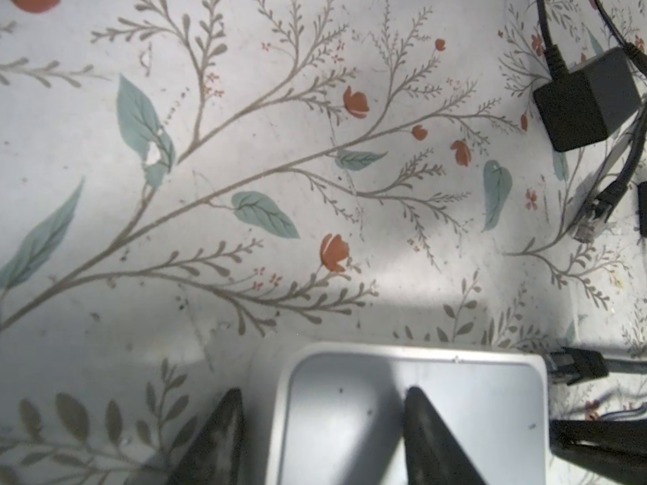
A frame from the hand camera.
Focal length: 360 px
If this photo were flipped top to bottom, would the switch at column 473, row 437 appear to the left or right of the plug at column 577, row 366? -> left
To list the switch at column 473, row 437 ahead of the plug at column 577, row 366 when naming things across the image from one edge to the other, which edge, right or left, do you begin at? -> left
